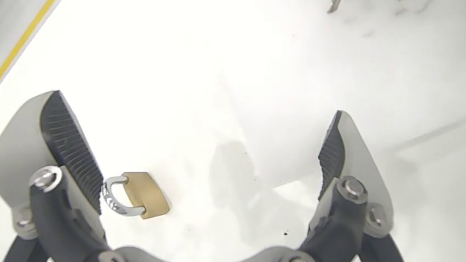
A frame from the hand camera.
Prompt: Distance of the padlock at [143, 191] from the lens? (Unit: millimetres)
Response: 227 millimetres

